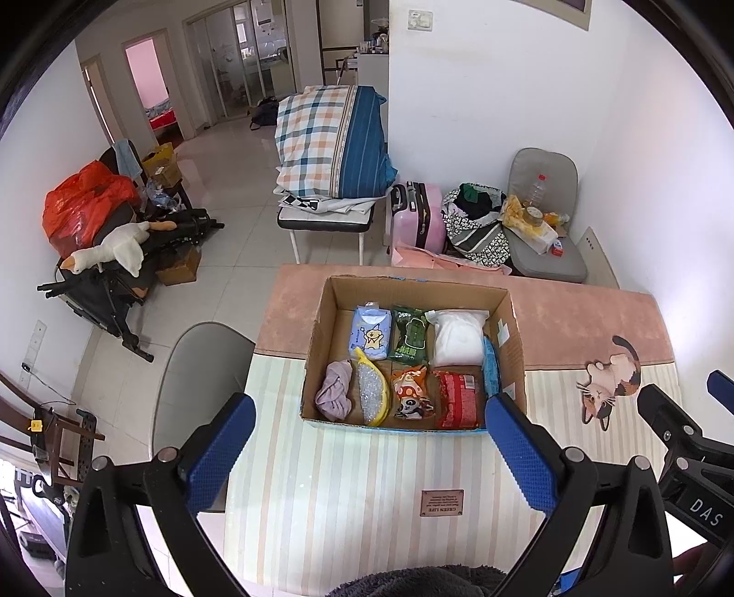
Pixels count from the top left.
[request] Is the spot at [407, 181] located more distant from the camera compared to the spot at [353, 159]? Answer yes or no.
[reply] yes
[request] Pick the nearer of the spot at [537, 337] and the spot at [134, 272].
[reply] the spot at [537, 337]
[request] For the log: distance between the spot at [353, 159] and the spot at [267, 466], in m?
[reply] 1.071 m
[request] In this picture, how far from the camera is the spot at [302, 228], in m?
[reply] 1.153 m
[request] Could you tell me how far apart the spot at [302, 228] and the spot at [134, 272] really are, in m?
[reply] 0.929 m
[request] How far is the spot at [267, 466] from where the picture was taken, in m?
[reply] 0.406 m
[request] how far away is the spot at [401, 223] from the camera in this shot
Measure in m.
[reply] 1.070 m
